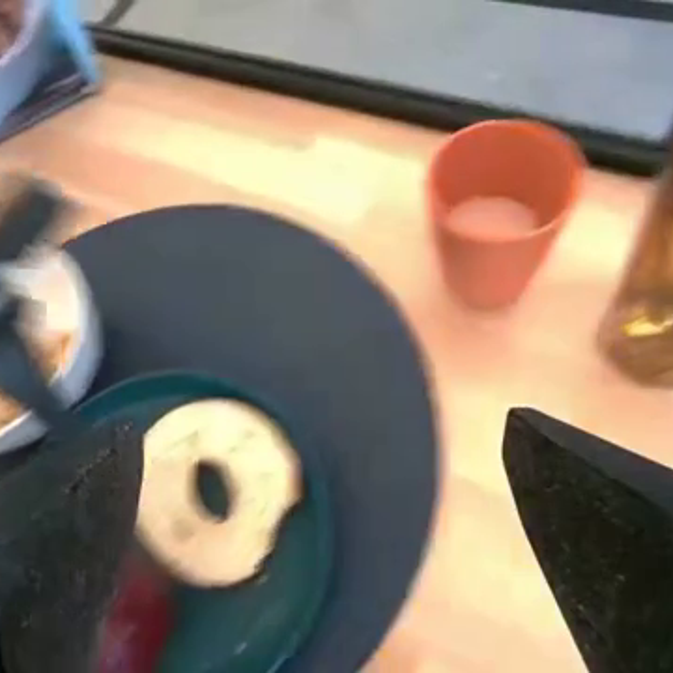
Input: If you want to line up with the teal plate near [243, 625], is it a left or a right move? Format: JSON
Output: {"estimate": "left"}
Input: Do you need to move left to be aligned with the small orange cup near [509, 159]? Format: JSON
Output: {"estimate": false}
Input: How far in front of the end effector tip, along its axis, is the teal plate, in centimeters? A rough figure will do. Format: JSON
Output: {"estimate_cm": 17}
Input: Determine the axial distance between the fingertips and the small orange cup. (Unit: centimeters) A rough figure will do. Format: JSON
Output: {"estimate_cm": 27}
